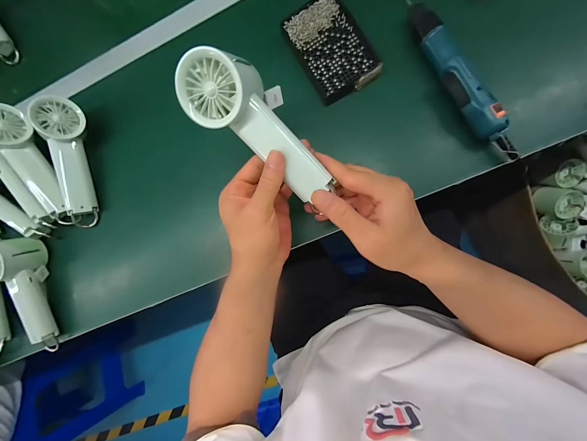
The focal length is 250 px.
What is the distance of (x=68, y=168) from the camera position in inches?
15.74

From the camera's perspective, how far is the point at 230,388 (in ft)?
1.006

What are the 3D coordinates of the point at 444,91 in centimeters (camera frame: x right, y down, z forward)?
(20.1, -17.1, 33.5)

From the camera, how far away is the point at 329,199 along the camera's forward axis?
0.228 m

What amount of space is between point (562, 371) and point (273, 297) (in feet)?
0.939

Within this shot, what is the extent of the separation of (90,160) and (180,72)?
1.024ft

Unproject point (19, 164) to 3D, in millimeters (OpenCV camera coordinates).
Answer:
(-427, -88, 392)

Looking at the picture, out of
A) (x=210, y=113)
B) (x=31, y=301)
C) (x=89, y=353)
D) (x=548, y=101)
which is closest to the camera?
(x=210, y=113)

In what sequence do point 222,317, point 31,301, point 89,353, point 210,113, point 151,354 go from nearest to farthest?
point 210,113, point 222,317, point 31,301, point 89,353, point 151,354

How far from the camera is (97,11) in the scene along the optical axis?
1.561 ft

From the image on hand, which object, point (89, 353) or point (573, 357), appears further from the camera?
point (89, 353)

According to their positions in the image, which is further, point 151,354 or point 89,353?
point 151,354

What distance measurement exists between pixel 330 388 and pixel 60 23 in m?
0.767

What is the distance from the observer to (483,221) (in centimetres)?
80.2

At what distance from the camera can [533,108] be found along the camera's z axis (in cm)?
33.5

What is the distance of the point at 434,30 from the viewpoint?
0.324 meters

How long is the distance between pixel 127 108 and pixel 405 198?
480 millimetres

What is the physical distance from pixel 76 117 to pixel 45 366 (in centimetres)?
99.4

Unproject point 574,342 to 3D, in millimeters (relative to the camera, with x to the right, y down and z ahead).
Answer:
(284, 123, 254)

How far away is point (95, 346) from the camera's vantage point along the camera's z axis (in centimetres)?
104.2

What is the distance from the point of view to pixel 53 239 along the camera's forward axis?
436 millimetres

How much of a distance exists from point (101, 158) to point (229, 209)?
0.329 metres

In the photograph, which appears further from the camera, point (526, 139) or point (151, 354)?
point (151, 354)
